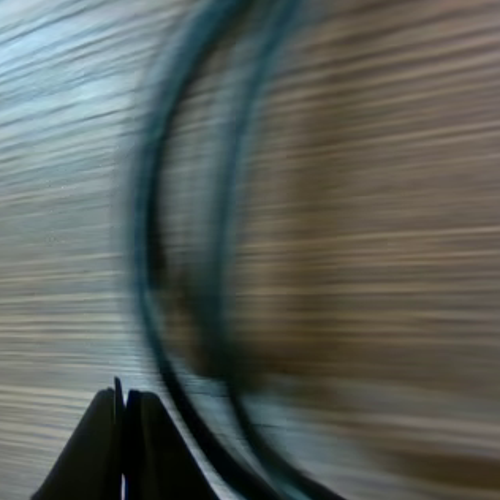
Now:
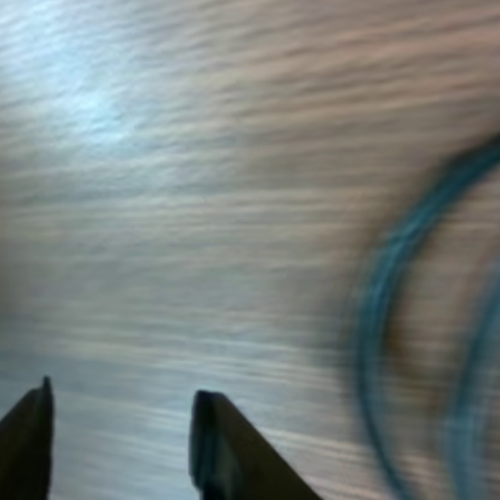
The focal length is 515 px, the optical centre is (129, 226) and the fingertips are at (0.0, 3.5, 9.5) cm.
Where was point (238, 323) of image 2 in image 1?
[39, 275]
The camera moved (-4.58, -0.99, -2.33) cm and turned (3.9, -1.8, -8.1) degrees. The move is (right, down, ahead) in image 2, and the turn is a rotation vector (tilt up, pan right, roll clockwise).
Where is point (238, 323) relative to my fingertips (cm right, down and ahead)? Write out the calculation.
In image 1: (39, 275)
Lens distortion: small
With the camera's turn undone = (39, 275) rotated by (-3.9, 1.8, 8.1) degrees = (46, 298)
Shift in x = 46 - 238 = -192 px
Pixels from centre = 46 - 129 = -83 px
Depth = (focal length × move right - pixels from centre × move ahead) / shift = (515 × (-4.58) - (-83) × (-2.33)) / (-192) = (-2358.7 - 193.39) / (-192) = -2552.09 / (-192) = 13.3 cm
Right of the camera = (x - centre x) × depth / focal length = (238 - 129) × 13.3 / 515 = 2.8 cm
Down from the camera = (y - centre y) × depth / focal length = (323 - 226) × 13.3 / 515 = 2.5 cm
From the fingertips = (right, down, depth) - fingertips = (2.8, 2.5, 13.3) - (0.0, 3.5, 9.5) = (2.8, -1.0, 3.8) cm
Would closing now pinch that exact spot? no
